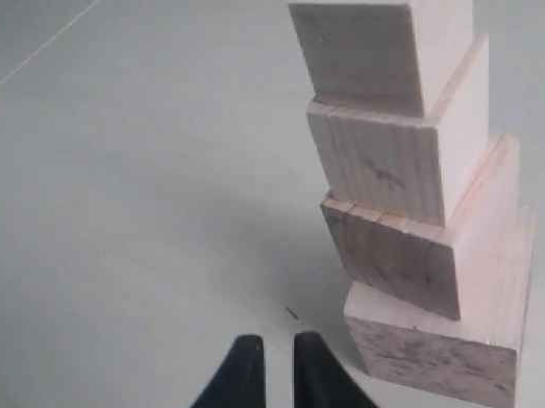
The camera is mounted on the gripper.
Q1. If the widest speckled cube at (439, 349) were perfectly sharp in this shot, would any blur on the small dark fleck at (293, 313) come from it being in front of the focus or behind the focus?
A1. Behind the focus.

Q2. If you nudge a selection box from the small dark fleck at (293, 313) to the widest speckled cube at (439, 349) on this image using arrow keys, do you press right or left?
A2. Right.

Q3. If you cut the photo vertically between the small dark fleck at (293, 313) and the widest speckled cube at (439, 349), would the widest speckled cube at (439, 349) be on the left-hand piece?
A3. No.

